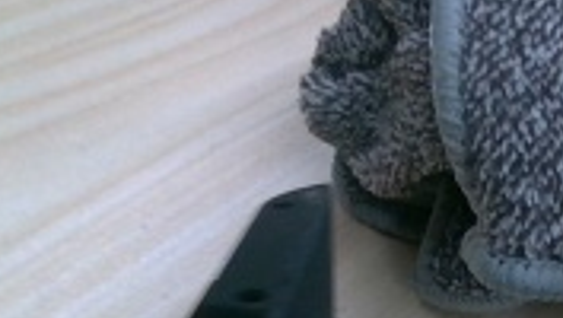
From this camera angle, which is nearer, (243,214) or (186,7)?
(243,214)

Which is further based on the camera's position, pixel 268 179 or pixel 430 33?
pixel 268 179

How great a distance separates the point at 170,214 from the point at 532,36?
0.318 ft

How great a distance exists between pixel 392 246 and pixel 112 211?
0.07m

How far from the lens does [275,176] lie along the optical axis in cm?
18.5

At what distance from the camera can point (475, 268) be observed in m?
0.13

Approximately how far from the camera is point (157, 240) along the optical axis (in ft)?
0.56

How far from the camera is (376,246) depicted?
0.17 metres

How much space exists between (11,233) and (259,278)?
0.10 m

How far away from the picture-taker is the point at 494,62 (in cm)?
12.0

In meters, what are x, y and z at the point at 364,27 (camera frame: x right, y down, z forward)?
(0.017, -0.027, 0.145)

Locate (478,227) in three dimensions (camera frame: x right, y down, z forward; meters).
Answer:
(0.037, 0.013, 0.125)

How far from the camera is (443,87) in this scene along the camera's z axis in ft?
0.40

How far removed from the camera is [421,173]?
143mm

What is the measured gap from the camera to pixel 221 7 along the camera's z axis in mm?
219

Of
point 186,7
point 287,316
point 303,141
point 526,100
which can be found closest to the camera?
point 287,316

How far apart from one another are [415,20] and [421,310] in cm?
7.1

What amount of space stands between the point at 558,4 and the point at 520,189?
3.5cm

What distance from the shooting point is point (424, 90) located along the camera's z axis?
130mm

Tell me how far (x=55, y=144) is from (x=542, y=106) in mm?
120

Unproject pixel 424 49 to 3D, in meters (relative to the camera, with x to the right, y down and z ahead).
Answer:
(0.027, -0.021, 0.129)

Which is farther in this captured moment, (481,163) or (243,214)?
(243,214)

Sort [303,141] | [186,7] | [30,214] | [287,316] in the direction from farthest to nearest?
[186,7] → [303,141] → [30,214] → [287,316]
